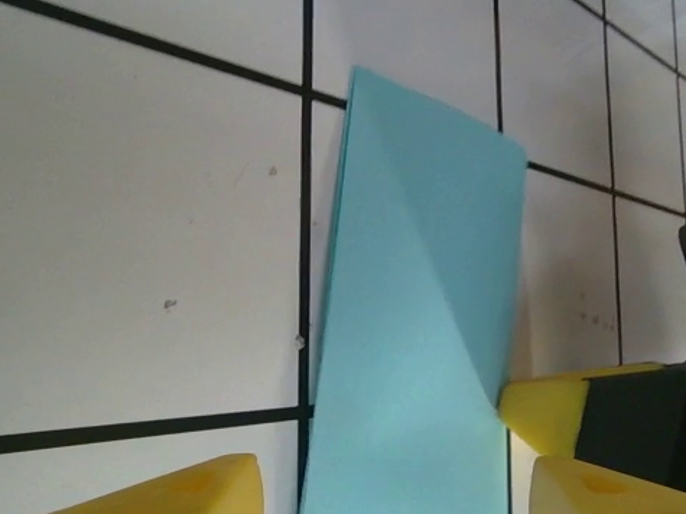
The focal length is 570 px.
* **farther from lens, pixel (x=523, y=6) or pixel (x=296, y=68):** Pixel (x=523, y=6)
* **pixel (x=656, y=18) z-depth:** 36.2cm
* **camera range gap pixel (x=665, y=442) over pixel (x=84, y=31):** 3.4cm
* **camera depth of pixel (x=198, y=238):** 15.8cm
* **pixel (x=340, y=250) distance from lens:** 18.6cm
